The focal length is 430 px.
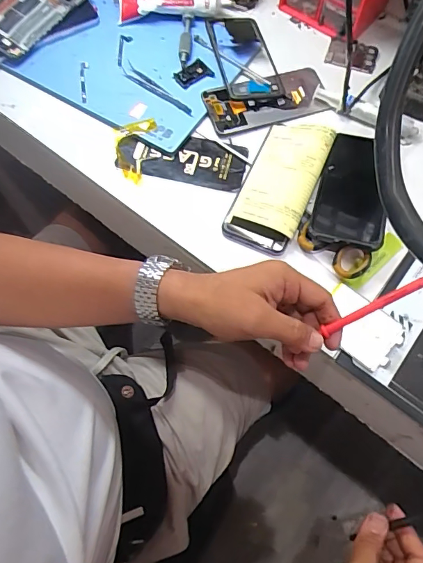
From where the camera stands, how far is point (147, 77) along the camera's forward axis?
22.67 inches

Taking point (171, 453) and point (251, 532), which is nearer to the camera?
point (171, 453)

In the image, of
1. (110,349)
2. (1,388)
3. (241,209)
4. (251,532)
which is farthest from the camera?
(251,532)

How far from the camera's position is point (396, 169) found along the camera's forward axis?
0.291m

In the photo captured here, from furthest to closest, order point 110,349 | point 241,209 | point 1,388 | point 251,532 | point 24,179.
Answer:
point 251,532 → point 24,179 → point 110,349 → point 241,209 → point 1,388

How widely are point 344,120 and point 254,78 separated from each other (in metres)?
0.132

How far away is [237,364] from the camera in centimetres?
63.7

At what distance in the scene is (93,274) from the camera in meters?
0.400

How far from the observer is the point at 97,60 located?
0.605 metres

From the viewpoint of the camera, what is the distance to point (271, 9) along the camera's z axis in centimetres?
65.0

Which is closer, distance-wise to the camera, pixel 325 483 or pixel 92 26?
pixel 92 26

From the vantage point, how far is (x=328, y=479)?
1.080 metres

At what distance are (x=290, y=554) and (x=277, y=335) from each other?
940 millimetres

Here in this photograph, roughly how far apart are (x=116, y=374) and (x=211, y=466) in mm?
177

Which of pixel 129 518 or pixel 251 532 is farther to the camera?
pixel 251 532

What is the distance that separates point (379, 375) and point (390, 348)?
0.033 meters

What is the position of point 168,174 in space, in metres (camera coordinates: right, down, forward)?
(-0.051, -0.129, 0.520)

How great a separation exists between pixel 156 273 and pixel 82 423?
0.515 feet

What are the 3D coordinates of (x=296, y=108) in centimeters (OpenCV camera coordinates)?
(10.9, -22.5, 56.1)

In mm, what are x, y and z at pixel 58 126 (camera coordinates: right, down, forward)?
(-198, -201, 563)

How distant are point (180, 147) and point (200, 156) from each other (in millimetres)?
28

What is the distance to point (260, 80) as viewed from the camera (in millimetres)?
575

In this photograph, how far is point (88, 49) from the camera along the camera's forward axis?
621mm
